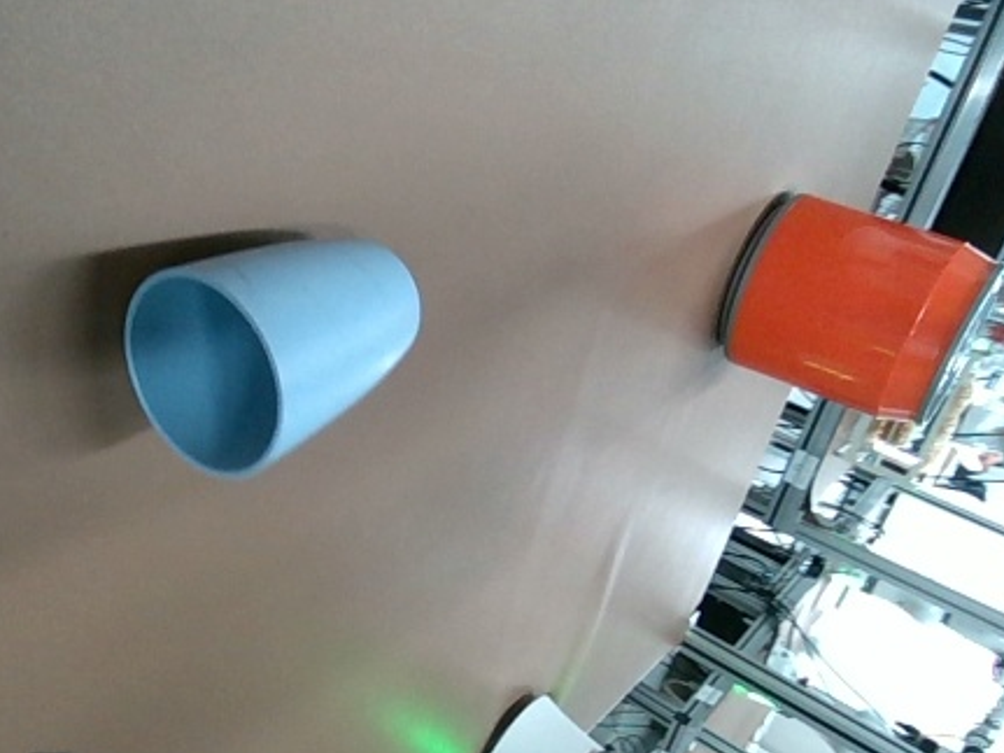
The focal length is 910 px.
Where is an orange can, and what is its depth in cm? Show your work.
Pixel: (853, 308)
Edges: (736, 268), (966, 345)
Size in pixels = sqrt((966 - 736)**2 + (345 - 268)**2) = 243 px
Actual size ~ 20.7 cm
Distance from the camera = focal length * actual size / size in pixels = 910 * 20.7 / 243 = 77.5 cm
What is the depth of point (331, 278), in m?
0.337
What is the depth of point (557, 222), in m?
0.556
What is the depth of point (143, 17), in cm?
28.5
